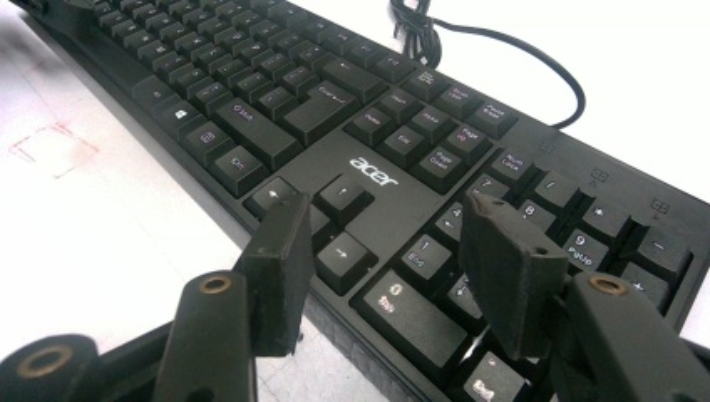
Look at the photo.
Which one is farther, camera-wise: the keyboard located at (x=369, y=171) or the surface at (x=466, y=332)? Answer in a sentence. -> That would be the keyboard located at (x=369, y=171).
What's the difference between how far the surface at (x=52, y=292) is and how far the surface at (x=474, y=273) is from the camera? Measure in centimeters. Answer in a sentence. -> The surface at (x=52, y=292) sits 5.0 cm further back.
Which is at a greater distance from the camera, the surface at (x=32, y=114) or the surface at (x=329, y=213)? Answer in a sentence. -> The surface at (x=32, y=114) is further.
